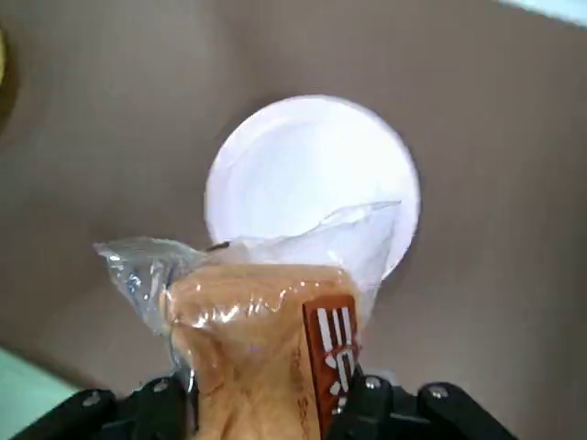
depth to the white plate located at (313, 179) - 324 millimeters
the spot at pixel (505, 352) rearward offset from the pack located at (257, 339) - 202 millimeters
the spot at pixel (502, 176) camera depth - 329 millimeters
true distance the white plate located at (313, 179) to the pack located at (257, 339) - 223 millimeters
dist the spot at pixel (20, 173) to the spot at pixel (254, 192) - 222 millimeters
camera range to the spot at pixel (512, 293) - 323 millimeters
